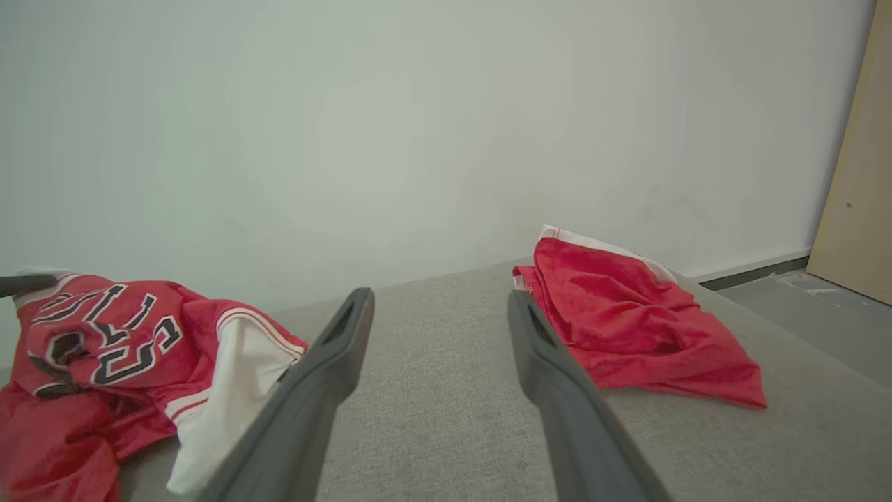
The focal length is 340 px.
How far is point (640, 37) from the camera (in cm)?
62.7
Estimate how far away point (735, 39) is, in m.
0.646
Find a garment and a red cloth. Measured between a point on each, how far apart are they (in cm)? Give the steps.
Garment: pixel (119, 348), depth ≈ 23.7 cm
Red cloth: pixel (627, 328), depth ≈ 24.6 cm
Difference in the image plane ≈ 36.1 cm
Depth difference = 24.6 - 23.7 = 0.9 cm
Distance = √(difference in the image plane² + depth difference²) = √(36.1² + 0.9²) = 36.1 cm
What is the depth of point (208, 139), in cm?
59.9
